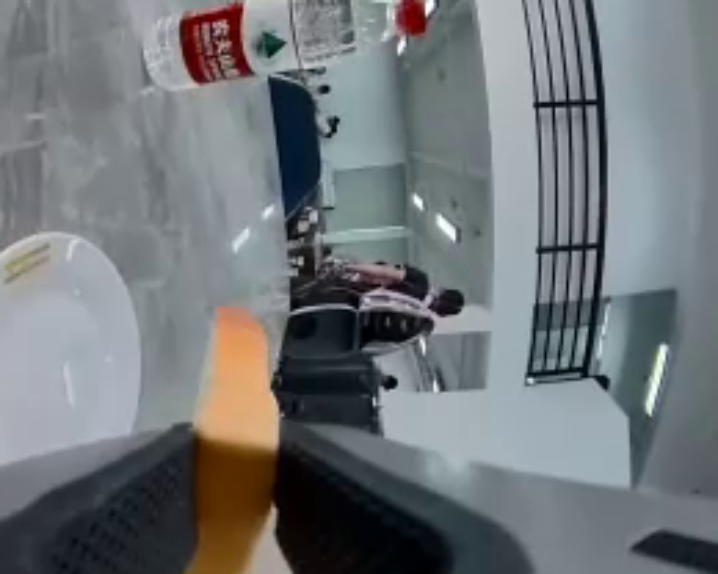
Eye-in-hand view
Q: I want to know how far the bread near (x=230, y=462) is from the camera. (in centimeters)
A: 9.7 centimeters
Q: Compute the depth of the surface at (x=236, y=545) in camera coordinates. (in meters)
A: 0.105 meters
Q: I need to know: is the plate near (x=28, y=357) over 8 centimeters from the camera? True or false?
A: true
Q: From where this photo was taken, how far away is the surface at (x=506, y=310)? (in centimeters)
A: 435.9 centimeters
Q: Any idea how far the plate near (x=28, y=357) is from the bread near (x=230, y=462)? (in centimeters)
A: 12.5 centimeters
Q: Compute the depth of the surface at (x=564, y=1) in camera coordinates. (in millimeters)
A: 3441 millimeters
